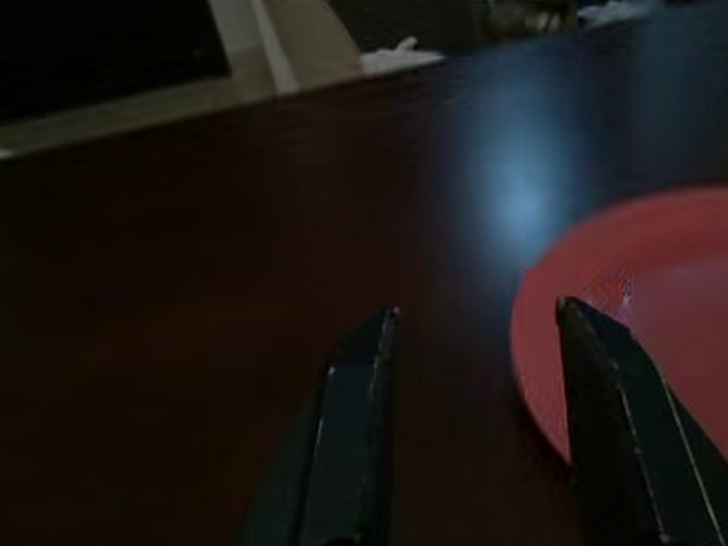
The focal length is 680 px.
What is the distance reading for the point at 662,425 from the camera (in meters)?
0.075

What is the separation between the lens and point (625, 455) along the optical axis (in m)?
0.074

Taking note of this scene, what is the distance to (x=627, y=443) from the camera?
0.074 metres

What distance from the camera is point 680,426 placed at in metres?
0.075

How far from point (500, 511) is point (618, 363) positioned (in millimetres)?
151

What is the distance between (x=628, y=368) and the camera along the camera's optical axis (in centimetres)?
8.3

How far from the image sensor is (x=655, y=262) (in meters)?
0.299

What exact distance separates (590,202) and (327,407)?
0.306 metres

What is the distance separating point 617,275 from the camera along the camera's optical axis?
296 mm

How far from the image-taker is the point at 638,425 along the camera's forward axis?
7.5cm

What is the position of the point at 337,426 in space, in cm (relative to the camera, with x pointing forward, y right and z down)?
(7.9, -0.3, 1.7)

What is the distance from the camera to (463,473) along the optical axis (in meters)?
0.235

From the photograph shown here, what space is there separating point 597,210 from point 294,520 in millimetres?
312

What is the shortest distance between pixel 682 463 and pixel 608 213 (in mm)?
267

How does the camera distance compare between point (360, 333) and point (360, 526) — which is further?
point (360, 333)

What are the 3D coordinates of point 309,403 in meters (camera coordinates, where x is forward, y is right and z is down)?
(0.084, -0.006, 0.016)

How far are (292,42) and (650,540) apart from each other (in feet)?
3.308

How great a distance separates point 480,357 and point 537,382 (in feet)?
0.110

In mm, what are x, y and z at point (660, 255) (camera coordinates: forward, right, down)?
(301, 136, -8)
